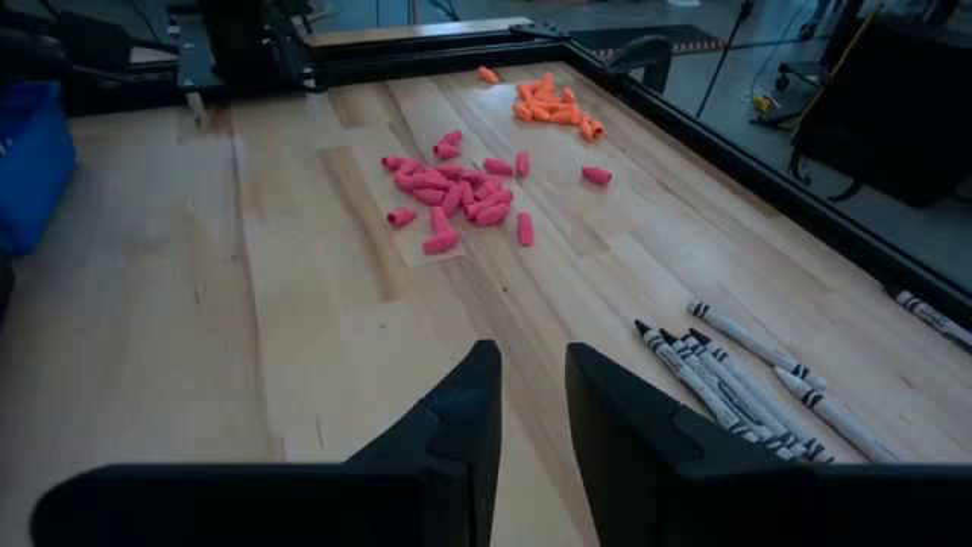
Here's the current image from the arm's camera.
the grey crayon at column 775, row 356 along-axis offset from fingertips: 0.143 meters.
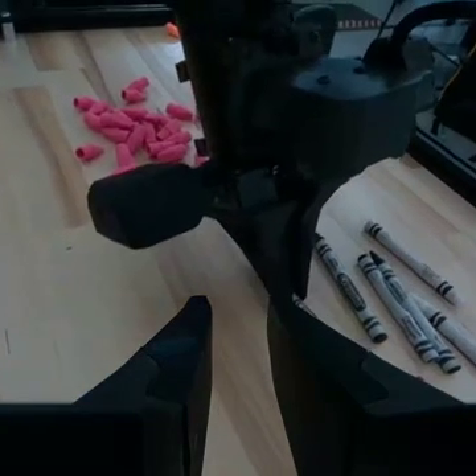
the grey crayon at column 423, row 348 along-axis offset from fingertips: 0.109 meters.
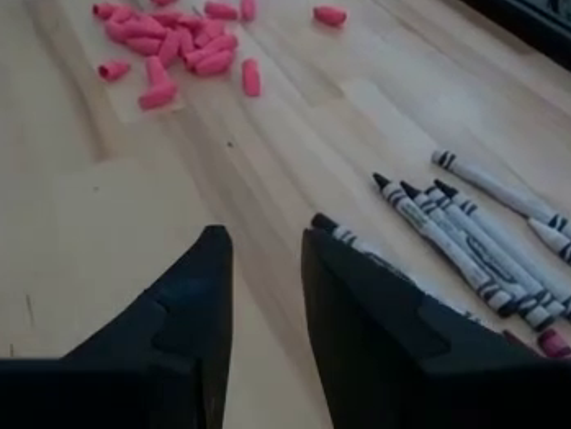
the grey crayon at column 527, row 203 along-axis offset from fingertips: 0.145 meters.
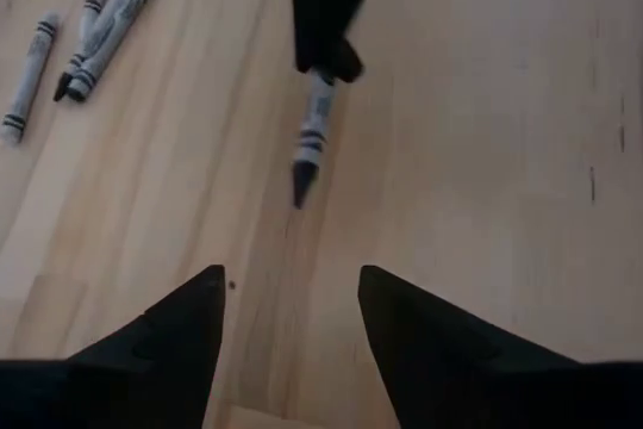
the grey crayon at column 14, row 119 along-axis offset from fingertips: 0.099 meters.
